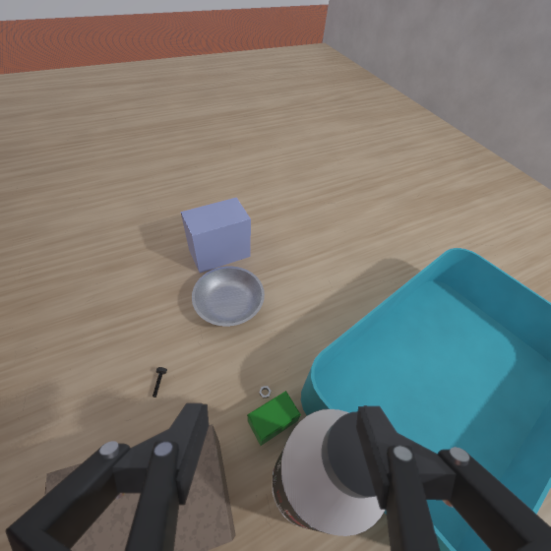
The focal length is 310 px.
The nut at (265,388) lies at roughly 29.0 cm from the camera.
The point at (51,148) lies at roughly 50.0 cm from the camera.
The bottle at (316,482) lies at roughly 14.1 cm from the camera.
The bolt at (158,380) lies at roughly 28.5 cm from the camera.
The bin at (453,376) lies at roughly 31.1 cm from the camera.
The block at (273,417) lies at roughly 25.6 cm from the camera.
